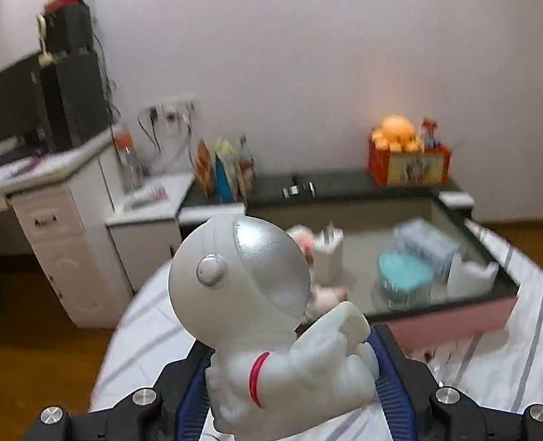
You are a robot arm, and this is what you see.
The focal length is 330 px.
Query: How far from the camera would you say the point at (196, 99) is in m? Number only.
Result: 1.34
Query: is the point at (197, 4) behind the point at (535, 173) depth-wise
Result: No
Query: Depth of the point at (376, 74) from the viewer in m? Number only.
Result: 1.28
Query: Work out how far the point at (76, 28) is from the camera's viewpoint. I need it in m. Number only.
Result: 0.97
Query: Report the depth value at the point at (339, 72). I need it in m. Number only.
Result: 1.29
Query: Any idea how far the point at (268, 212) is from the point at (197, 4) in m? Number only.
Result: 1.15
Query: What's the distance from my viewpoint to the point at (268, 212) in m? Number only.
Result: 0.46
